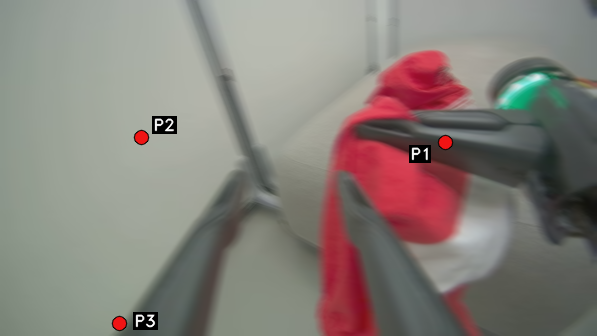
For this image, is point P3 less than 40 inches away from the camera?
Yes
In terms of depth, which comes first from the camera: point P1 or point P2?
Point P1
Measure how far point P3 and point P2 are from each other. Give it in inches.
About 17.9 inches
